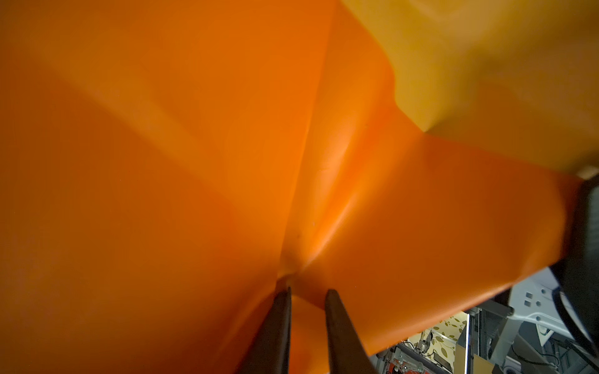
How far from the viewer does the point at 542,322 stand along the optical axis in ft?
0.891

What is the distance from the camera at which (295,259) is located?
0.098 meters

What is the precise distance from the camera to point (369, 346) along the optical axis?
99 millimetres

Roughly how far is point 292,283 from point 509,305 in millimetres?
341

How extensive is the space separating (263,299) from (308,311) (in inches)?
0.94

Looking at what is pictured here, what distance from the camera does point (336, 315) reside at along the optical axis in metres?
0.076

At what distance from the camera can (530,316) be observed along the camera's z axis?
0.893ft

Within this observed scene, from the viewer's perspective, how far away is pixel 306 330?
0.090 metres

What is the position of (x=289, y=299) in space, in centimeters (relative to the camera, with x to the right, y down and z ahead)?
(-0.5, 4.5, 8.7)

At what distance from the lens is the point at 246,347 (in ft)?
0.234

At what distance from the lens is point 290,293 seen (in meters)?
0.092

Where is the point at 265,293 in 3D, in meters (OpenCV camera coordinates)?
(-0.014, 0.040, 0.082)

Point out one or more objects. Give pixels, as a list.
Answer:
- paper (162, 162)
